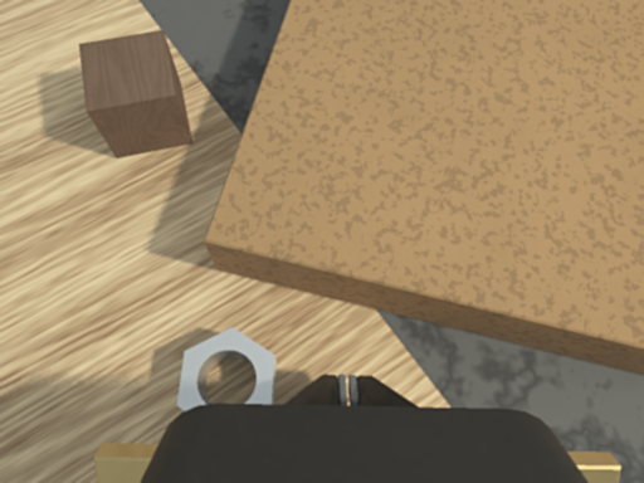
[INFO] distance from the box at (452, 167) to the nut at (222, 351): 11 cm
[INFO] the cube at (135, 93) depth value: 20 cm
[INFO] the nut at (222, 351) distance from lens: 18 cm
